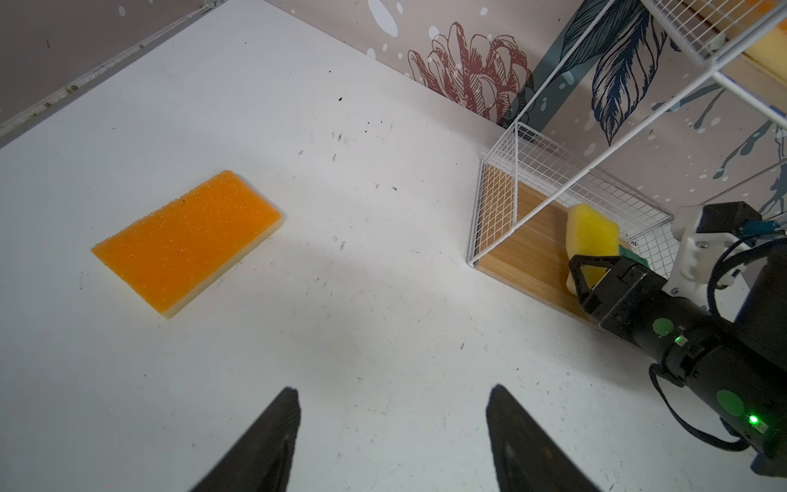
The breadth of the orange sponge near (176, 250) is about 7.0cm.
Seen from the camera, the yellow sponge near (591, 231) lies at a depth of 36.2cm.
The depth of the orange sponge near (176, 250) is 21.6cm.
